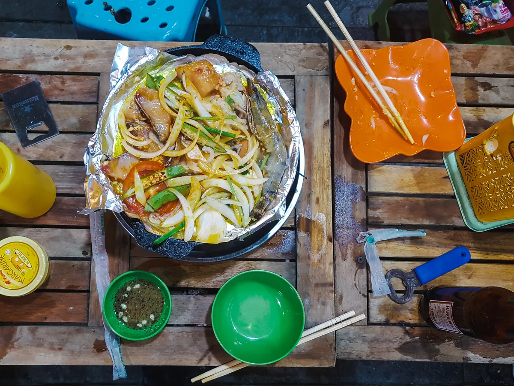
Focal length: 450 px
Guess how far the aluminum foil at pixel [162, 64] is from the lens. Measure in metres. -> 0.515 metres
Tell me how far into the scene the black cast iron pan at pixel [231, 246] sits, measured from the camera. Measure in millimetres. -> 519 millimetres
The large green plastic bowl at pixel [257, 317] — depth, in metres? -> 0.524 metres
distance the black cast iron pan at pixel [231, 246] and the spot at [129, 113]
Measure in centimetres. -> 18.8 centimetres
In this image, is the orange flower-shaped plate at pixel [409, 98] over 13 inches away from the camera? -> yes
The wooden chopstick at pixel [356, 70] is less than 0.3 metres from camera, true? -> no
